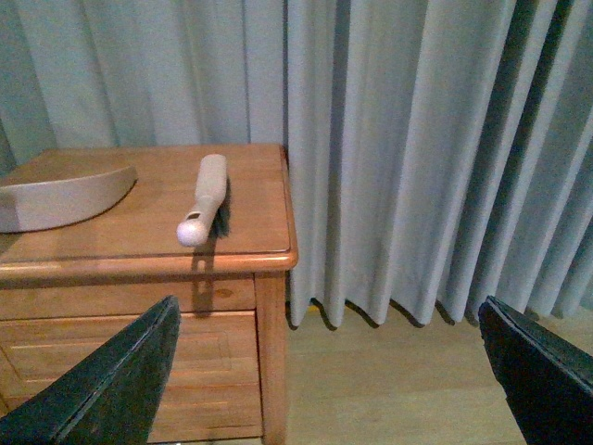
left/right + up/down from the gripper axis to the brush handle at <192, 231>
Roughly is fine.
4 in left, 4 in down
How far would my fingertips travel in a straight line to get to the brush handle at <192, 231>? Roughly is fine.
10 in
